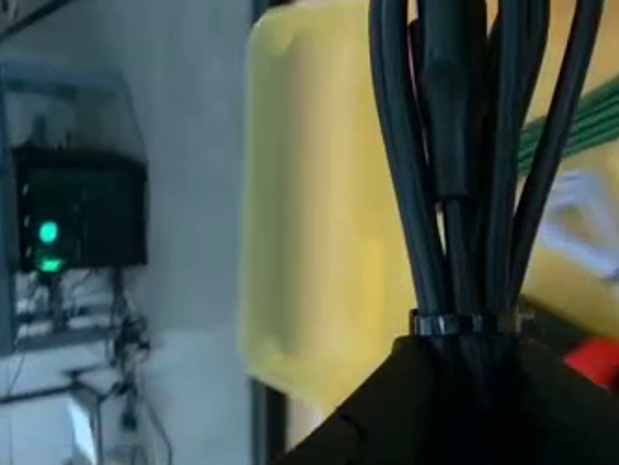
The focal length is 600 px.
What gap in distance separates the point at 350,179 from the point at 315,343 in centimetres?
9.8

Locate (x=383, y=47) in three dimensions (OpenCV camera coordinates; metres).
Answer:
(0.013, -0.031, 0.102)

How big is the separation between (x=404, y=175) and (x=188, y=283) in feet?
8.220

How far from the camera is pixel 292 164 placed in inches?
14.10

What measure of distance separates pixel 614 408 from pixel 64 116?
337.4 centimetres

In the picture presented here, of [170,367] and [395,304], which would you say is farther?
[170,367]

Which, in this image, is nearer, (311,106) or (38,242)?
(311,106)

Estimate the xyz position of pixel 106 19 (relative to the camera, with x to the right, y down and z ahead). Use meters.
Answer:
(-0.914, -0.982, 3.043)

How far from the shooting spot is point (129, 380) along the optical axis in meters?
3.092

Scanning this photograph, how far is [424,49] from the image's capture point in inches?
3.90

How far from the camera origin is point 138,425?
120.55 inches

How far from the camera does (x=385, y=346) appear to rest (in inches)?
13.24

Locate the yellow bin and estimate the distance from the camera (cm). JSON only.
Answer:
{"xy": [322, 144], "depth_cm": 36.9}

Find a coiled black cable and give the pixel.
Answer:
[458, 90]

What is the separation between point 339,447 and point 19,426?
151.47 inches

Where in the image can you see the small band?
(452,324)

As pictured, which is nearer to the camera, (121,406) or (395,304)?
(395,304)

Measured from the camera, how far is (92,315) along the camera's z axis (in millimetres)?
3225

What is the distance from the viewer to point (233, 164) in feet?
7.254

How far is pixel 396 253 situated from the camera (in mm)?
329
